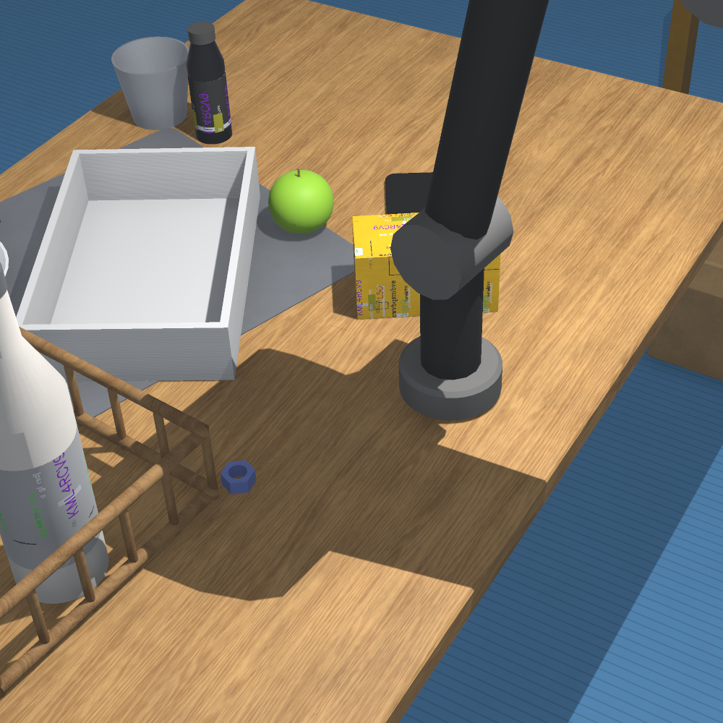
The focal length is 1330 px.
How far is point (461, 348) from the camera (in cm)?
116.1
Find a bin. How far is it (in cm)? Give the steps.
Pixel: (147, 262)
Opposite edges: (41, 243), (248, 272)
Size in the image = sqrt((248 - 41)^2 + (272 - 243)^2) = 209 px
Physical size ≈ 20.4 cm
Depth = focal length * physical size / size in the image = 1330 * 20.4 / 209 = 129.8 cm
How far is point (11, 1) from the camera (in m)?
3.415
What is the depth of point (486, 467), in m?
1.149
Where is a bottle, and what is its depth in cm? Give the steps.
Pixel: (207, 85)
Opposite edges: (188, 85), (226, 80)
Size in the image = sqrt((226 - 188)^2 + (85 - 80)^2) = 38 px
Physical size ≈ 4.3 cm
Depth = focal length * physical size / size in the image = 1330 * 4.3 / 38 = 150.5 cm
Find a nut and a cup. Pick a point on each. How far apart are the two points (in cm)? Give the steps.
Nut: pixel (237, 471), depth ≈ 114.7 cm
Cup: pixel (155, 90), depth ≈ 154.0 cm
Offset in the image plane ≈ 42.8 cm
Depth offset = 154.0 - 114.7 = 39.3 cm
Distance = sqrt(offset in the image plane^2 + depth offset^2) = sqrt(42.8^2 + 39.3^2) = 58.1 cm
